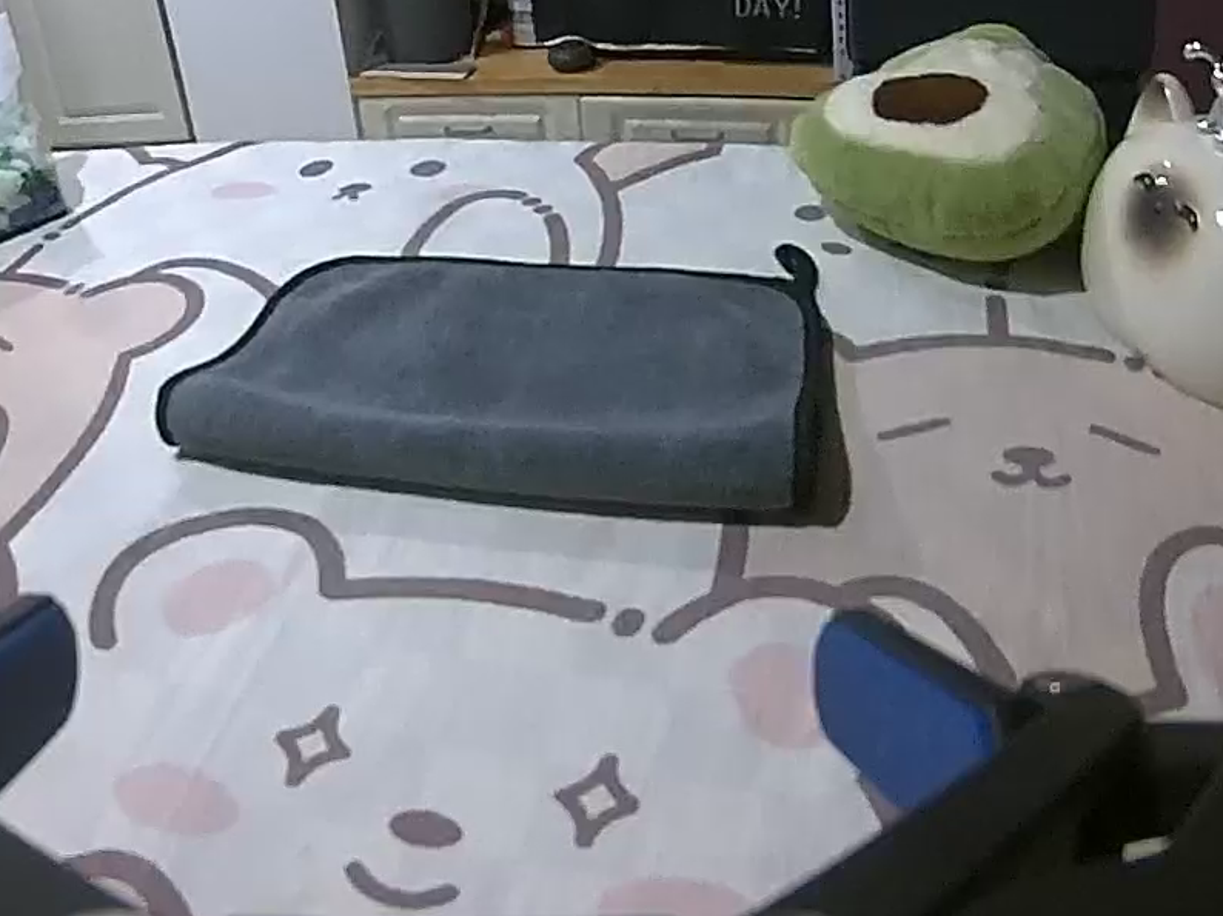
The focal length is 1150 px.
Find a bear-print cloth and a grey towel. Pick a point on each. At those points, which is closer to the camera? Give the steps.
Bear-print cloth: at (342, 704), depth ≈ 40.2 cm
Grey towel: at (530, 384), depth ≈ 53.5 cm
Comparison: 40.2 < 53.5
Closer to the camera: bear-print cloth
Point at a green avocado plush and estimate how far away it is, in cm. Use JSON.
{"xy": [968, 154], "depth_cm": 53.8}
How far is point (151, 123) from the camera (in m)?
2.70
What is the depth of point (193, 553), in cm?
48.3
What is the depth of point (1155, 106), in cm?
49.7
